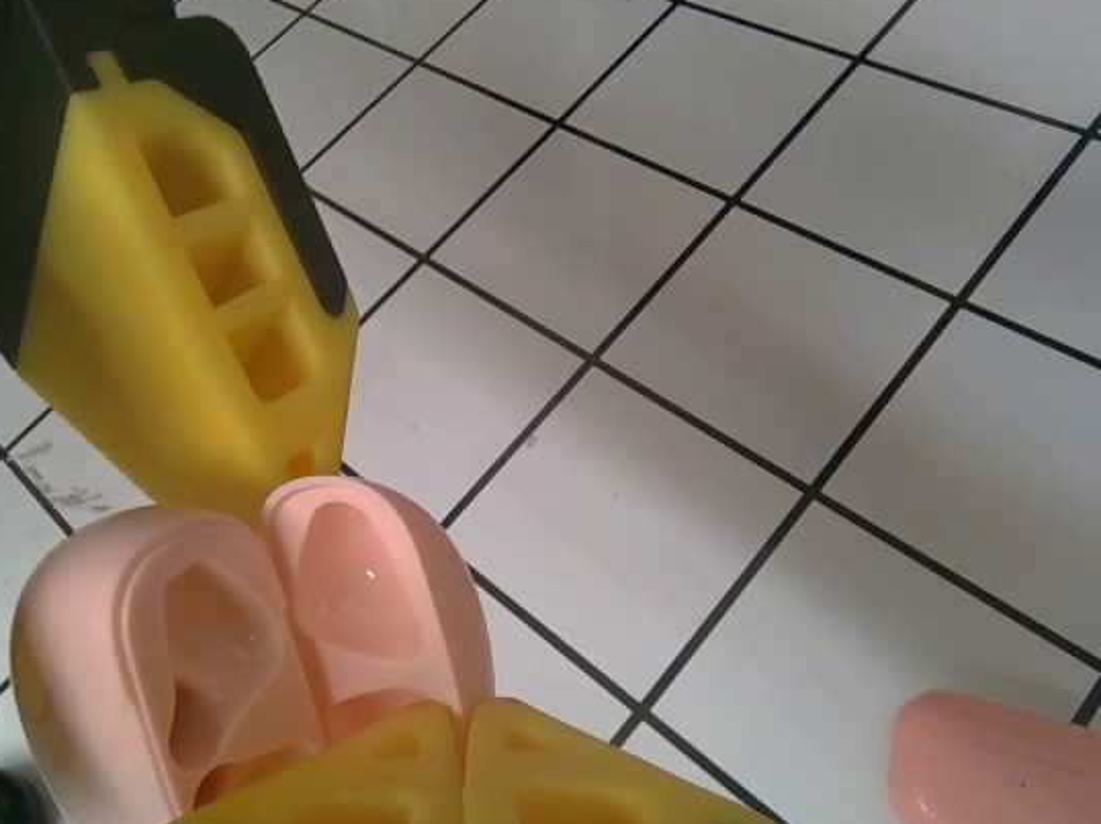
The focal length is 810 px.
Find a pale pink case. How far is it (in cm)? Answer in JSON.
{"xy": [193, 653], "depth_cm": 8.1}
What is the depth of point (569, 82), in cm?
41.2
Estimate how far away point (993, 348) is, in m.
0.298
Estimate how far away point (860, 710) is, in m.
0.255
